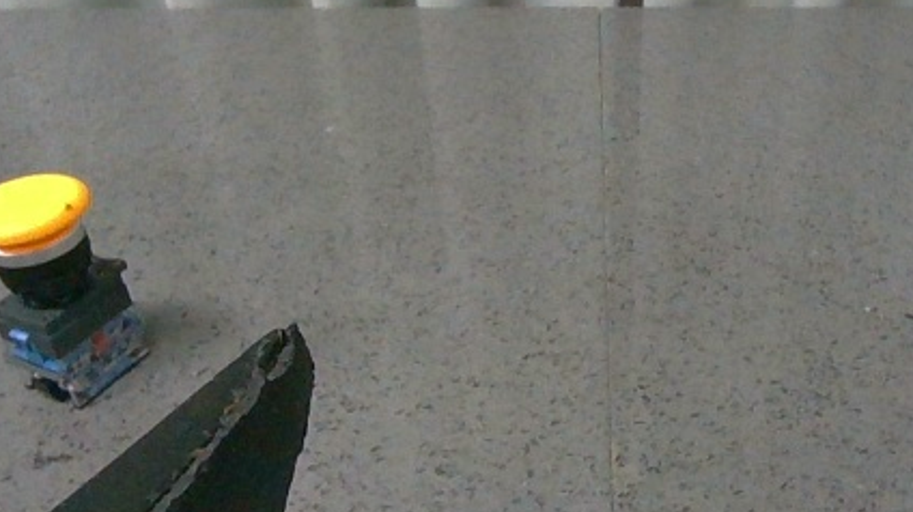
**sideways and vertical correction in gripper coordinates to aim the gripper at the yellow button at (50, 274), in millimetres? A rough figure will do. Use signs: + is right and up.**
-175, -103

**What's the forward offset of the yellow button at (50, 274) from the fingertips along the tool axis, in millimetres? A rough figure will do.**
145

